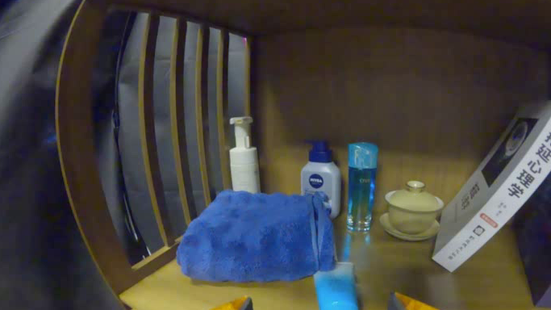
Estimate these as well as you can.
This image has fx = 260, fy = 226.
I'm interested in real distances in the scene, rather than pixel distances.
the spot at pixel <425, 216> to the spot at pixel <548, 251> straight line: 167 mm
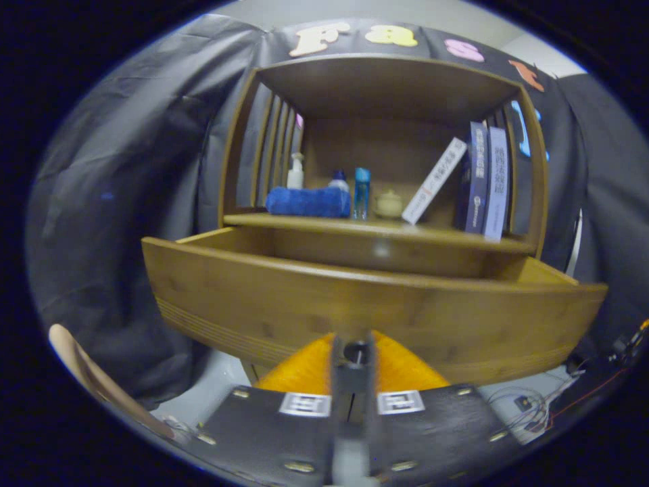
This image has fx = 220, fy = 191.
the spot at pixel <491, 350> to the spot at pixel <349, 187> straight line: 584 mm
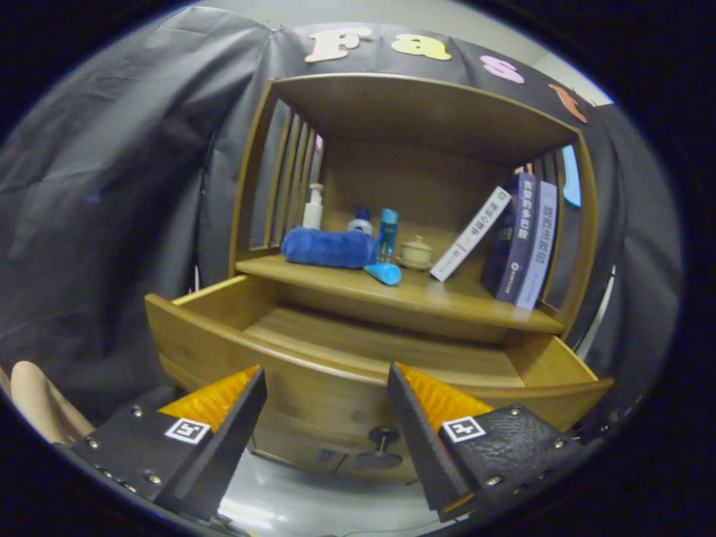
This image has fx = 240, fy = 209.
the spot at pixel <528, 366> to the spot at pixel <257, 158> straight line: 597 mm
